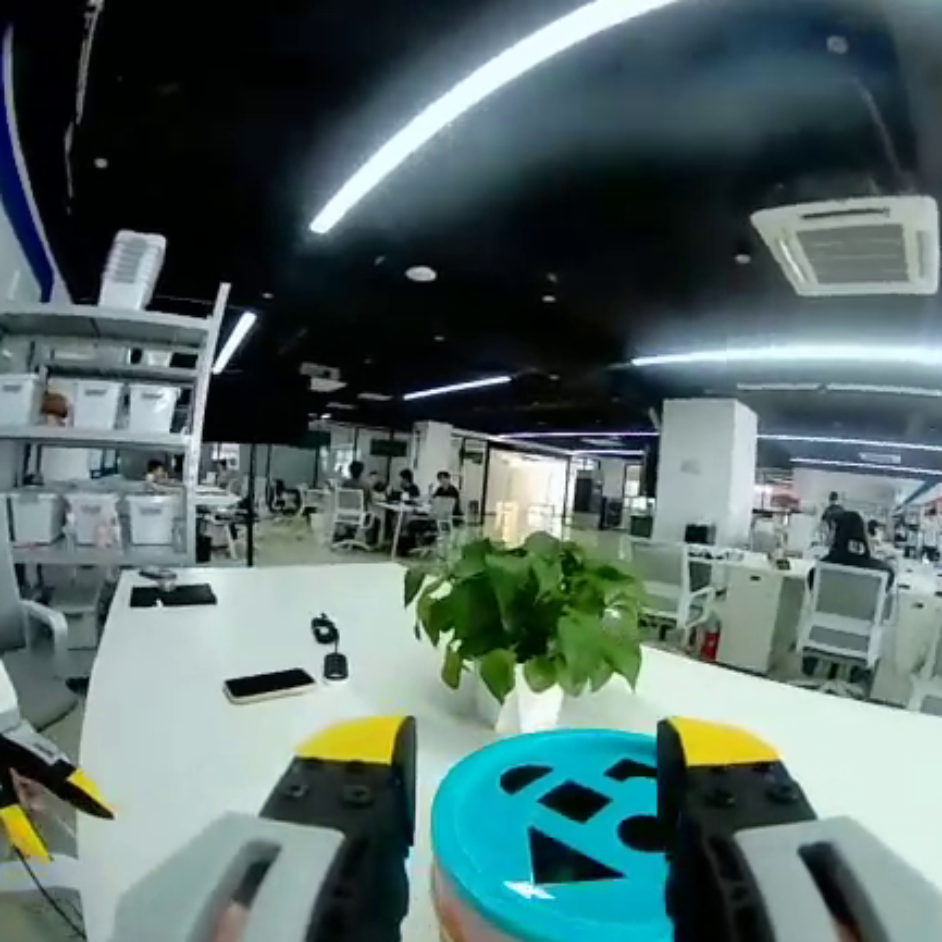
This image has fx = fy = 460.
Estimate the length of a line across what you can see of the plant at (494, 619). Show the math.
Actual size ≈ 32.9 cm
Edges: (416, 626), (637, 607)
Size in pixels = √((637 - 416)² + (626 - 607)²) = 222 px
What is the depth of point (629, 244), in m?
2.416
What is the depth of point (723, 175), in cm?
159.0
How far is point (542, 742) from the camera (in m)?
0.294
